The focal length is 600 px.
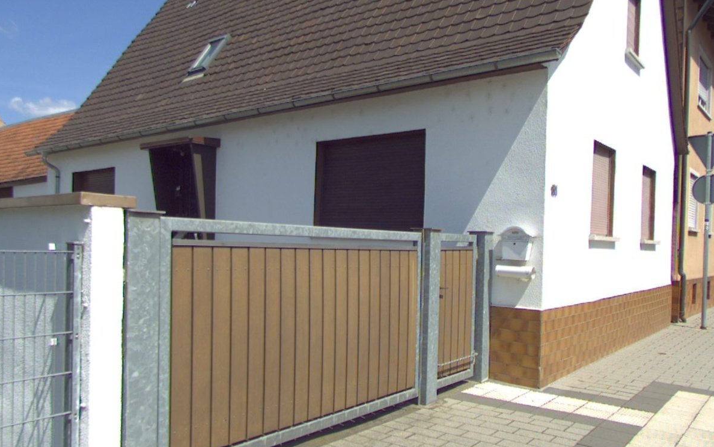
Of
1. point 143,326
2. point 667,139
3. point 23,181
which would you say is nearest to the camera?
point 143,326

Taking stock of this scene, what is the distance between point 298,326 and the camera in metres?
4.27

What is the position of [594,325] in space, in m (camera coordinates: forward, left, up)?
(7.91, -3.06, -1.28)

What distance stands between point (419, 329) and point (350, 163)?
3.31m

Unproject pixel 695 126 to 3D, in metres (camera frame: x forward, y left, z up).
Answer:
(14.44, -7.75, 2.11)

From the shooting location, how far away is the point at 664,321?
11668mm

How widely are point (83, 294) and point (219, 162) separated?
697 centimetres

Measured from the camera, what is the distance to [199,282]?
3.60 meters

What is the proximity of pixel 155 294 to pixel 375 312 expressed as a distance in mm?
2274

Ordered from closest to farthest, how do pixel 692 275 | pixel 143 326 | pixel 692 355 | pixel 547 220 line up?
pixel 143 326
pixel 547 220
pixel 692 355
pixel 692 275

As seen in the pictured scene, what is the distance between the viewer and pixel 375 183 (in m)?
8.10

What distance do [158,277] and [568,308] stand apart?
5257 mm

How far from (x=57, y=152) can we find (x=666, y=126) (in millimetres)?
12609

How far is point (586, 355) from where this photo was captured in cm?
767

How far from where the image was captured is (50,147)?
12576mm

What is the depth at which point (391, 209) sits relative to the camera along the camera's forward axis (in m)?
7.90

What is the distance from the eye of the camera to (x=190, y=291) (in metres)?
3.54

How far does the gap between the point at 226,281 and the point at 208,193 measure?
6160 mm

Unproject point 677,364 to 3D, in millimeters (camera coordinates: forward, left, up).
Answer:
(8017, -4168, -1774)

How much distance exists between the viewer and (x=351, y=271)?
4.84 metres

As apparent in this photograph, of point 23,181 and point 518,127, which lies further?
point 23,181

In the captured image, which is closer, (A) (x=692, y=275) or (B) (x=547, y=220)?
(B) (x=547, y=220)

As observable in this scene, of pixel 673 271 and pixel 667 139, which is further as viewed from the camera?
pixel 673 271
